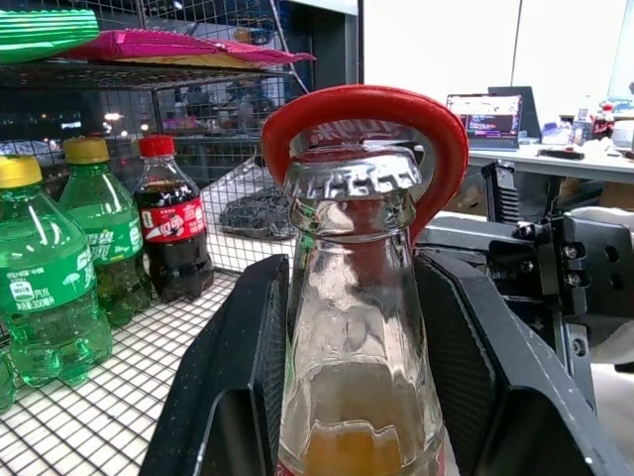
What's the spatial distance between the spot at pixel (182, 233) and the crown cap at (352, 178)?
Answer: Around 315mm
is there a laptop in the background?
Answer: yes, there's a laptop with its screen on sitting on the desk.
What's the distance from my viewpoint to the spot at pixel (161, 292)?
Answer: Around 385mm
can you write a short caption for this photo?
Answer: a robot gripper holds a clear bottle with a red opener at its cap, next to a wire rack of soda bottles.
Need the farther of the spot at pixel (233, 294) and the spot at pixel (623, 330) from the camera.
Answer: The spot at pixel (623, 330)
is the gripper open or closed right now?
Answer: closed around a bottle
